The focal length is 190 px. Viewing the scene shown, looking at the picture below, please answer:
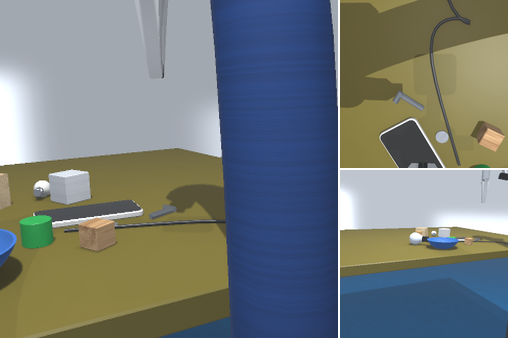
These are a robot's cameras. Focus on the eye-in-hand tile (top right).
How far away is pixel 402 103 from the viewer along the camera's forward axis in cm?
29.4

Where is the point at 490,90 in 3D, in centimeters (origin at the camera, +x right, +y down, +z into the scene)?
(10.0, 1.0, 27.5)

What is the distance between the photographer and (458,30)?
0.864 feet

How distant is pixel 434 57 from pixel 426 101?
7.0 centimetres

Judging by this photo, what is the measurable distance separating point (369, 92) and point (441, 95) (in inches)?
4.54

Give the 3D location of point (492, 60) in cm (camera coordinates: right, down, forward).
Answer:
(10.0, -3.4, 26.6)

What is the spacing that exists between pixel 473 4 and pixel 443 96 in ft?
0.46

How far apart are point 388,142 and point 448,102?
0.382 ft

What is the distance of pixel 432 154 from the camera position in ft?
0.97

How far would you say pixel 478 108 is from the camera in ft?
0.93

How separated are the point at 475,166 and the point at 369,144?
180 millimetres

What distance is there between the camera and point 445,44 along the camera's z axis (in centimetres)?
26.9

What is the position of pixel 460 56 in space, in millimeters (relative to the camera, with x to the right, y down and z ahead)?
(54, -40, 270)

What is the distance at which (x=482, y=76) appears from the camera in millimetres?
273

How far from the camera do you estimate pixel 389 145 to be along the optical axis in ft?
0.99

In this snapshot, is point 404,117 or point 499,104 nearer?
point 499,104

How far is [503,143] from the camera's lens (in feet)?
0.95

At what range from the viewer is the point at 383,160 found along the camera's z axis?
318 mm

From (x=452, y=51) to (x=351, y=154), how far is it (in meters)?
0.24
